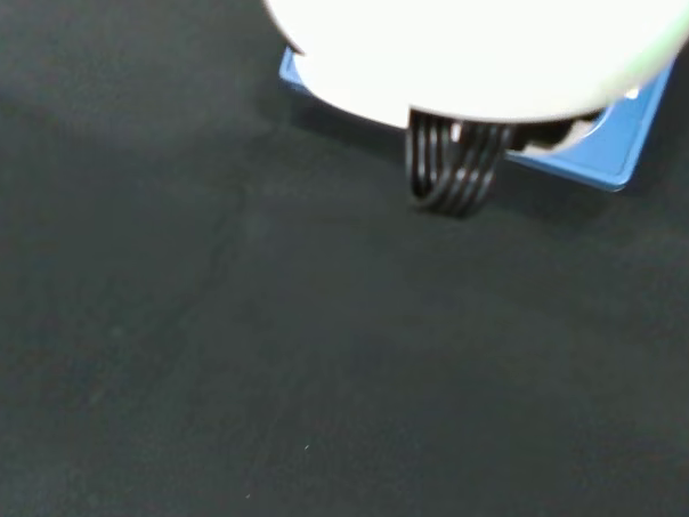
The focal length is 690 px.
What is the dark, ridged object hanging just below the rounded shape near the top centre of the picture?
A looped bundle of black cords.
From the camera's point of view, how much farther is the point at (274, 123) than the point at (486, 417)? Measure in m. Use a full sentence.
The difference in camera distance, the point at (274, 123) minus the point at (486, 417), is 0.065m.
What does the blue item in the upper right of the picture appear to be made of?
It appears to be made of smooth plastic or painted metal.
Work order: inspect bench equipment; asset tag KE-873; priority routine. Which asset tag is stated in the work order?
The asset tag stated in the work order is KE-873.
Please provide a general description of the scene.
A large, very bright white rounded object occupies the top of the view, with a flat blue piece with rounded corners partly visible behind it. A looped bundle of black cords hangs beneath the white object. The remainder of the picture is a mostly bare, dark surface with a few tiny light specks.
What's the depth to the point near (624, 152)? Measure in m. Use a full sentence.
By my estimate, the point near (624, 152) is 0.282m from the camera.
